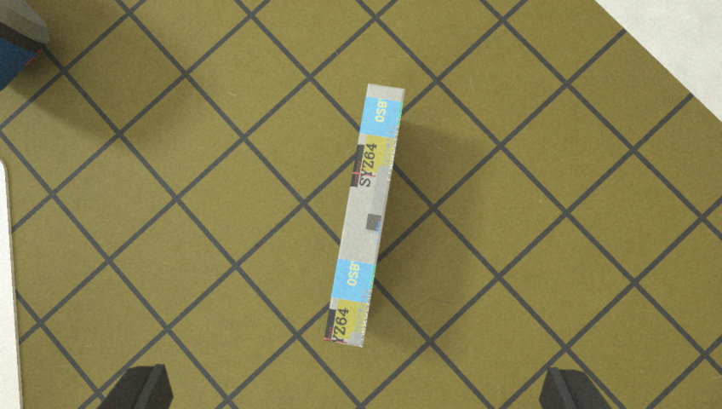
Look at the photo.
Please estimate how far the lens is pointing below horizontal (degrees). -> 85 deg
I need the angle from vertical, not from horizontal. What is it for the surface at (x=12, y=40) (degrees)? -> 7 deg
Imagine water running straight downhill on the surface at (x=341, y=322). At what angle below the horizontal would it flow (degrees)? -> 0 deg
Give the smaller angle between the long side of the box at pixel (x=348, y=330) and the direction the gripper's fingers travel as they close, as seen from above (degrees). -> 81 deg
